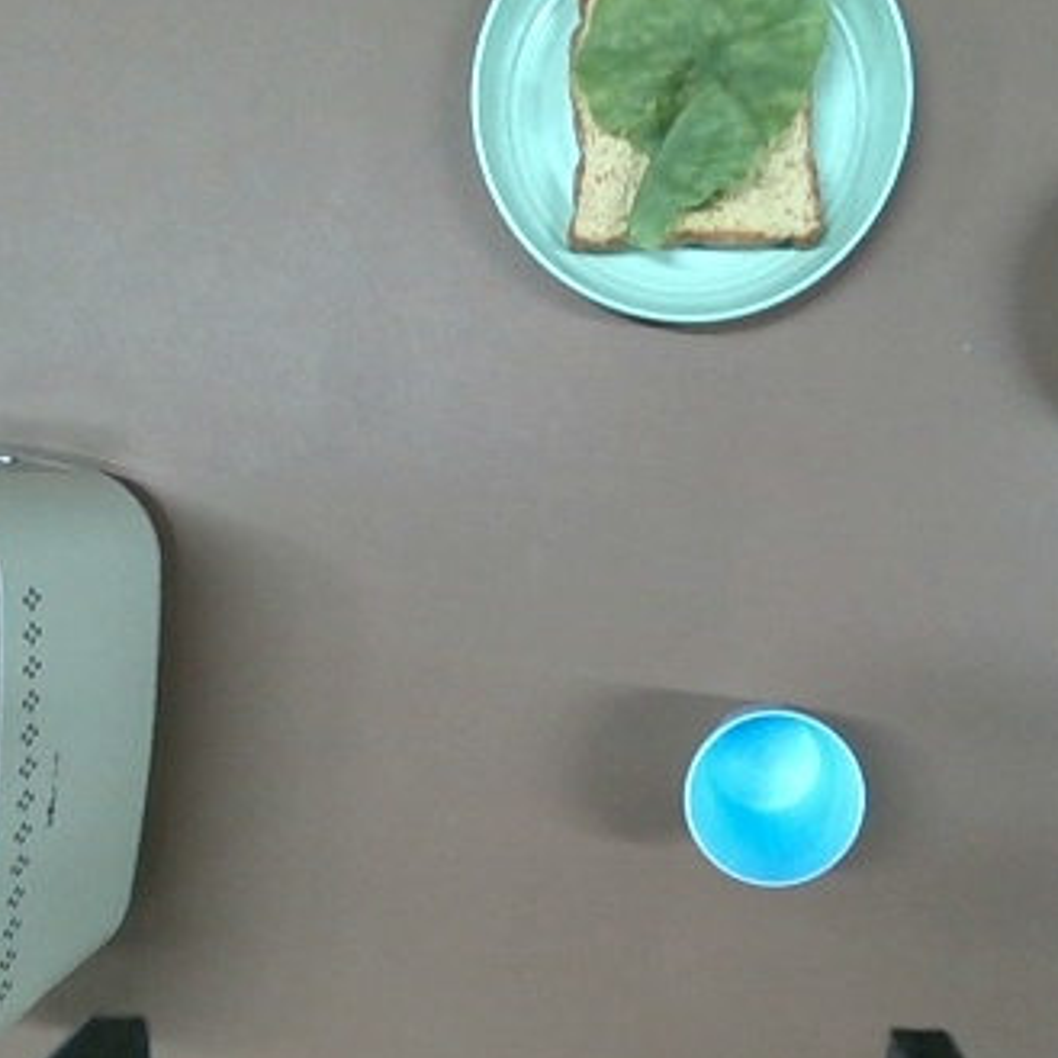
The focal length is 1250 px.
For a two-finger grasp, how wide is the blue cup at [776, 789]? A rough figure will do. 0.08 m
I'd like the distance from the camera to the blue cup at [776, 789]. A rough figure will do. 0.60 m
